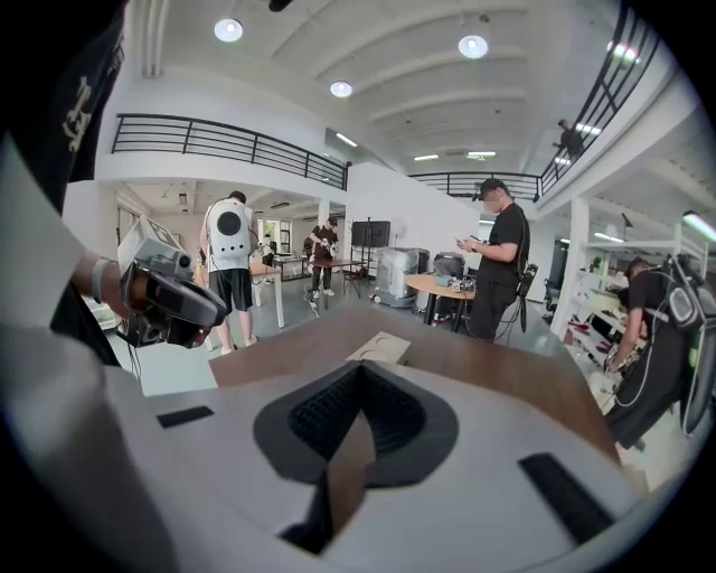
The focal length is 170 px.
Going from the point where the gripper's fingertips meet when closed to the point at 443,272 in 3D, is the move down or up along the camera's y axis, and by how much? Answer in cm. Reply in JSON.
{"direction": "up", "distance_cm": 19.9}

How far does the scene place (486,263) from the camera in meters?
1.113

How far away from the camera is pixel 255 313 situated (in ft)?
7.776

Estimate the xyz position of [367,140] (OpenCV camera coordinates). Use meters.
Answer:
(0.291, -5.324, 5.258)

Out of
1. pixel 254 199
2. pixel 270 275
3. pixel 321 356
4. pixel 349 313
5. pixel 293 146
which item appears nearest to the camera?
pixel 321 356

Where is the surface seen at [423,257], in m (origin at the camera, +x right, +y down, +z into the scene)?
(1.313, -0.490, 3.335)

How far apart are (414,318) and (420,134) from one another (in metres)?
7.086

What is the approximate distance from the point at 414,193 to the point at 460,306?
328.7cm

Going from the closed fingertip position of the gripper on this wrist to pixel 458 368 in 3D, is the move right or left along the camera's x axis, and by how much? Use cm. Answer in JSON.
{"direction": "right", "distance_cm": 33.3}

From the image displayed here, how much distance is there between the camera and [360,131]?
16.119ft

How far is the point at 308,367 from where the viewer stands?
47.3cm

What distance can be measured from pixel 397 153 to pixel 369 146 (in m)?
1.999

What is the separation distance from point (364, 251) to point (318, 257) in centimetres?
180.2

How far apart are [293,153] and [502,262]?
16.325 ft

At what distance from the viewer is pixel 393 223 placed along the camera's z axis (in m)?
4.297

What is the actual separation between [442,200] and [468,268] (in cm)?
167.8

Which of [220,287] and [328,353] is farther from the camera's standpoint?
[220,287]

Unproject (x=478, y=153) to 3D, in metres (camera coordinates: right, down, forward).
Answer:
(4.899, -5.290, 5.103)

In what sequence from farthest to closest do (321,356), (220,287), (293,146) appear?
(293,146), (220,287), (321,356)

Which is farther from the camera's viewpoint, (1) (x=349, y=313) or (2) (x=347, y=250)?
(2) (x=347, y=250)

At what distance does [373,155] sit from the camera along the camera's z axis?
6020 mm

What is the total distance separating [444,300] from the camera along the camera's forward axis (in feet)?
8.155

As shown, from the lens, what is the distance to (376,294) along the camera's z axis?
3208mm

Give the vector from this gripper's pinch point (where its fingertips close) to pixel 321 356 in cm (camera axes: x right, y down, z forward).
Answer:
(-12.1, 19.8, 42.4)

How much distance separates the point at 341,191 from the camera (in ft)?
16.911

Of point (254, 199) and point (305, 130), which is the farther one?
point (254, 199)

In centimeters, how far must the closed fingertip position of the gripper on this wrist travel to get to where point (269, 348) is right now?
56.4
